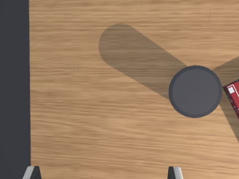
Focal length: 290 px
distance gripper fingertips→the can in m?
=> Approximately 0.166 m.
